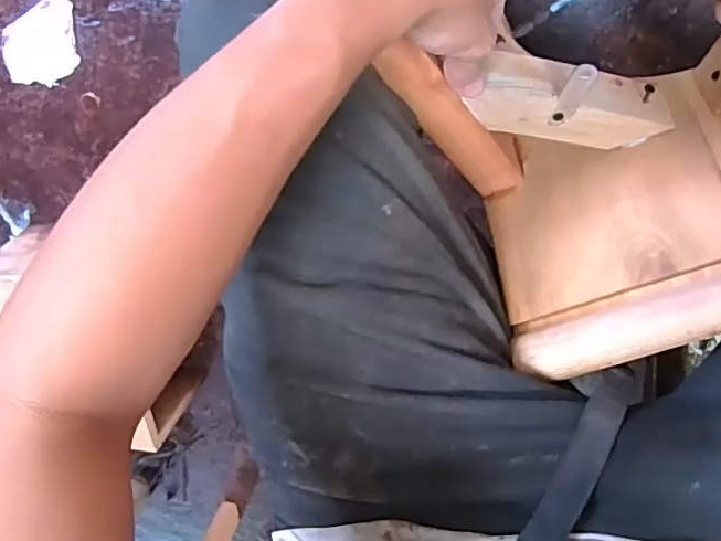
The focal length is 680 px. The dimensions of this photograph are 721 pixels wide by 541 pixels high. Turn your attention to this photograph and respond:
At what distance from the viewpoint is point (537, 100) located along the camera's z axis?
1.331 feet

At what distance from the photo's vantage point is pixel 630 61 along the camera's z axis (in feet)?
2.456

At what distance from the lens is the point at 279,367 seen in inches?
14.70

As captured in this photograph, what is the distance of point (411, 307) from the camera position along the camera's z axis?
36.4 cm

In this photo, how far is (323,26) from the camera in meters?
0.258

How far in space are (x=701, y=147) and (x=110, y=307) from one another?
1.227 ft

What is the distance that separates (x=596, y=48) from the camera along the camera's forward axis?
75.4 cm

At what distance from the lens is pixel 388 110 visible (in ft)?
1.170

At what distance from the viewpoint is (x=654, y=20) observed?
0.718 m

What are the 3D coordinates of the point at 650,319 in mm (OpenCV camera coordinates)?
(174, 23, 383)

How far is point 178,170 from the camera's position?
0.771ft

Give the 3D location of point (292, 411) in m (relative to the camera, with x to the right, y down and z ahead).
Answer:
(-0.039, 0.080, 0.383)

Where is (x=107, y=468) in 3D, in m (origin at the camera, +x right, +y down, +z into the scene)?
(-0.090, 0.066, 0.220)
